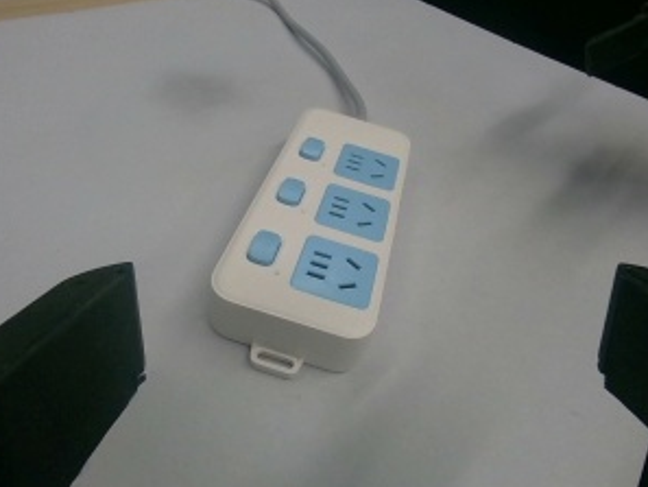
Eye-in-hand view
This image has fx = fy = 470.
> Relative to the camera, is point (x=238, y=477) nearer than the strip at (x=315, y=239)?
yep
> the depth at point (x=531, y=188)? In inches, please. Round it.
approx. 13 inches
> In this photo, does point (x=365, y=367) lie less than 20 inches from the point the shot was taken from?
yep
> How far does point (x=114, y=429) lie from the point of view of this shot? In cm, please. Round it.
approx. 17 centimetres
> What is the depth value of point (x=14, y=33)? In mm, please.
approx. 359 millimetres
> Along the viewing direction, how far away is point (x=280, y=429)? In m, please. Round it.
approx. 0.18 metres
